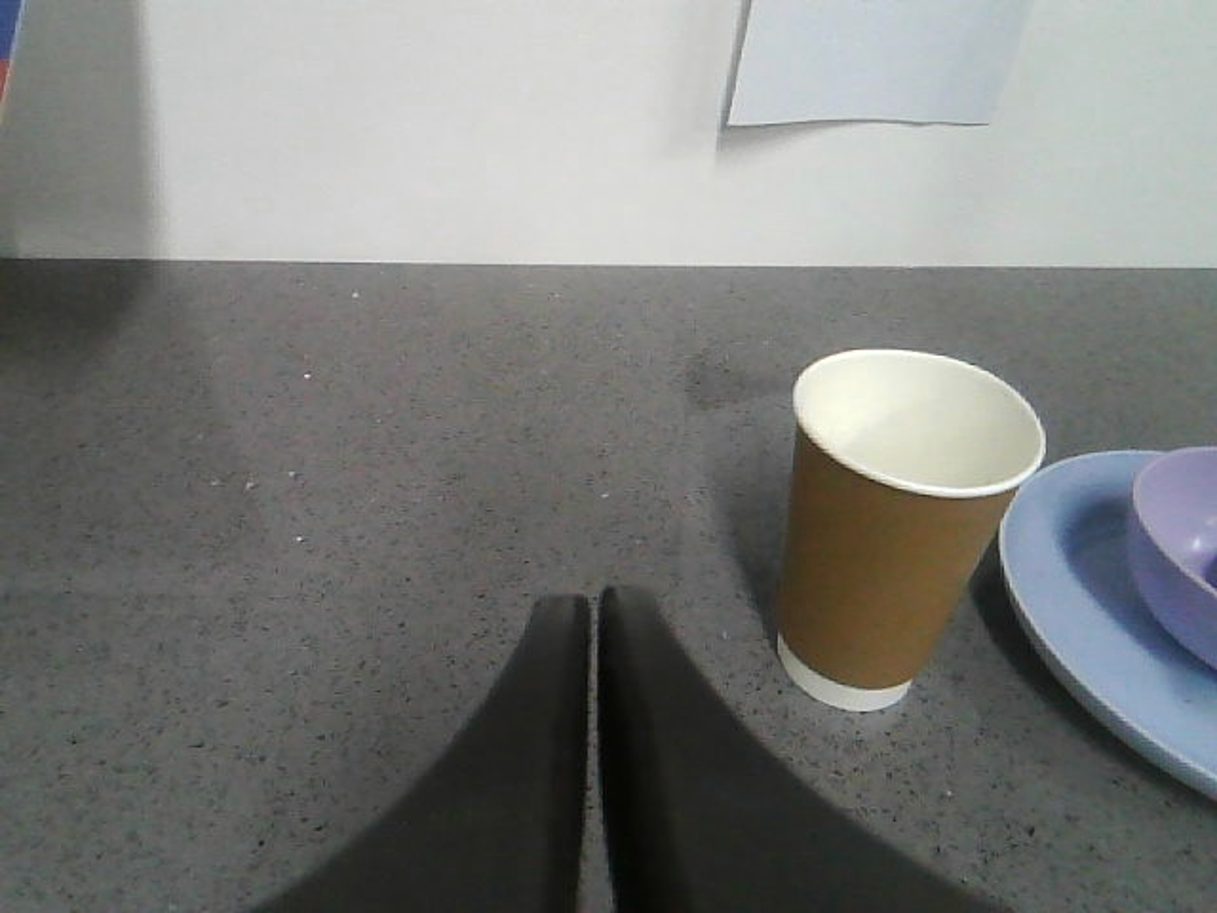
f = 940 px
Give me the width of the cup near [919, 446], please. Report lengths in inches. 2.8 inches
What is the maximum extent of the cup near [919, 446]? Report lengths in inches. 5.6 inches
Camera distance of the plate near [1075, 598]? Report lengths in inches. 16.9 inches
